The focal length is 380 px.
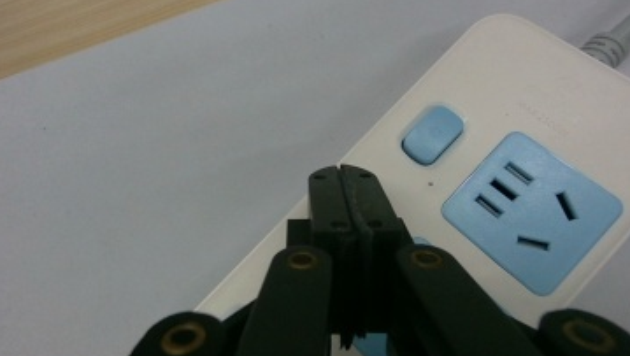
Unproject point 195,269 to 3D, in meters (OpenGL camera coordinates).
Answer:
(-0.046, -0.035, -0.145)

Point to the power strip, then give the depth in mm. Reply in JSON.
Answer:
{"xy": [499, 120], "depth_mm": 112}

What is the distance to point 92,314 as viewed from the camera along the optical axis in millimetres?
146

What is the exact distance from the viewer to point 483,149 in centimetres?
11.0

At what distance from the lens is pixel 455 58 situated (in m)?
0.12

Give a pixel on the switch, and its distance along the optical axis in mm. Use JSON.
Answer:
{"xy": [434, 132], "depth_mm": 112}

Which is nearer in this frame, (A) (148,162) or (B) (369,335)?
(B) (369,335)

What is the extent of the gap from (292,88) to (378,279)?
0.10m

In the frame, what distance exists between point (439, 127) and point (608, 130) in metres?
0.04

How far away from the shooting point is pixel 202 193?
0.504 feet

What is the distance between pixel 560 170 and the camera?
105 millimetres

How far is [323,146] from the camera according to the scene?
15.1 cm

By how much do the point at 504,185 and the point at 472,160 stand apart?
0.035 feet

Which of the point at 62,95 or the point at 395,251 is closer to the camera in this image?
the point at 395,251

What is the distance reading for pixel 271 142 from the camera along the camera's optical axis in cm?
15.6

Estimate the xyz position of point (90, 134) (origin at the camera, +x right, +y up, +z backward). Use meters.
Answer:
(-0.103, 0.020, -0.171)

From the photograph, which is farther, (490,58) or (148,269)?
(148,269)

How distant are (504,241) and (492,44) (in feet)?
0.20

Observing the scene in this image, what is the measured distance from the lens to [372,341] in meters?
0.08
